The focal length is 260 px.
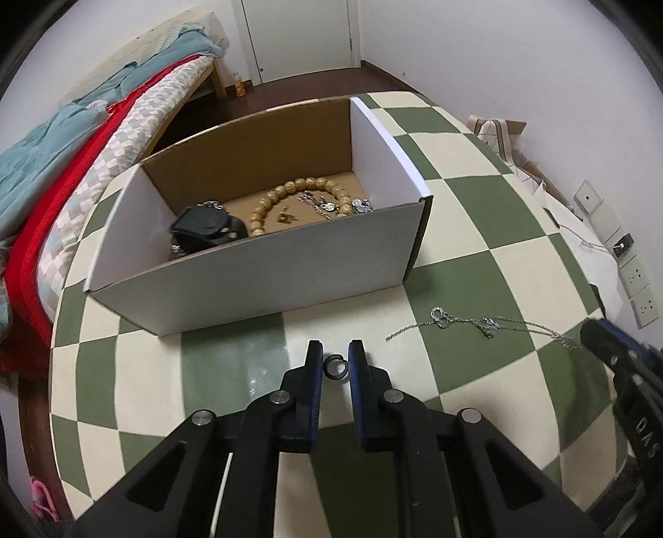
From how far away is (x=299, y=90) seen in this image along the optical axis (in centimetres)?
135.8

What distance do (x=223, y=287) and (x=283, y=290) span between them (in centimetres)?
3.0

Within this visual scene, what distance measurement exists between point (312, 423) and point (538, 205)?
25.5 centimetres

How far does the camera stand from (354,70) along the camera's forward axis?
1549 mm

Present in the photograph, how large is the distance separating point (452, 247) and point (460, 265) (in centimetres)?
1.5

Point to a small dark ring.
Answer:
[336,367]

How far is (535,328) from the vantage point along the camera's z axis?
126mm

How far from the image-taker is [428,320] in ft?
0.452

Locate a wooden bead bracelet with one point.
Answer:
(290, 190)

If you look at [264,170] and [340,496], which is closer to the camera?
[340,496]

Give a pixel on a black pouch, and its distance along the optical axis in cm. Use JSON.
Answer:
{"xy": [207, 228], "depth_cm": 11.5}

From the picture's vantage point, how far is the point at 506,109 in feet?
1.940

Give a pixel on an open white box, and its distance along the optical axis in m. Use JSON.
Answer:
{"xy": [257, 265], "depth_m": 0.103}

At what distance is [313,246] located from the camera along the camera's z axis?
0.330 feet

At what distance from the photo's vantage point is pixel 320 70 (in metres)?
1.581

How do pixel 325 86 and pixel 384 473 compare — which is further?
pixel 325 86

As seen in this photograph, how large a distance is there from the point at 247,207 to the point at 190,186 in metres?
0.054

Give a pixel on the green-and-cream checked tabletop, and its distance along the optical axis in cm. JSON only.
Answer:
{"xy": [477, 215], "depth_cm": 17.2}

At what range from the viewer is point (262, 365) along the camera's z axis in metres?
0.133

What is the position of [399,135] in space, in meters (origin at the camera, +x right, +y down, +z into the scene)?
(0.070, -0.153, 0.231)

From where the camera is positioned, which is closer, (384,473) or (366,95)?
(384,473)

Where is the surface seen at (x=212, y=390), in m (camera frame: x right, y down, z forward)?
(-0.071, 0.065, 0.127)
